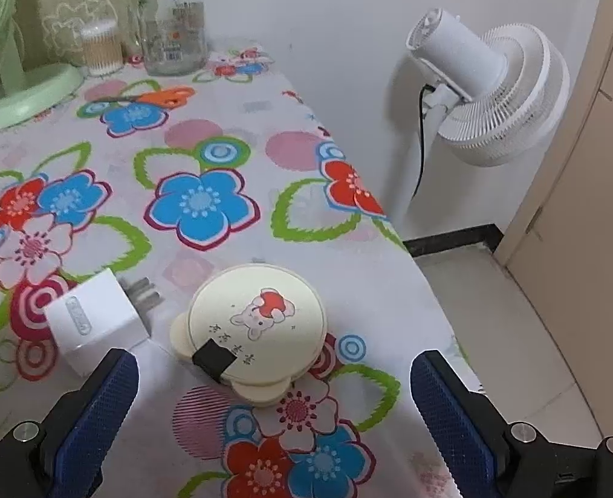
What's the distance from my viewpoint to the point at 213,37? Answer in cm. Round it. 52
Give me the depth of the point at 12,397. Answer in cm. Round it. 14
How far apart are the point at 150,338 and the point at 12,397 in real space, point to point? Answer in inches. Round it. 4
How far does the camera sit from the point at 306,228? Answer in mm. 246
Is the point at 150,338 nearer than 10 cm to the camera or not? nope
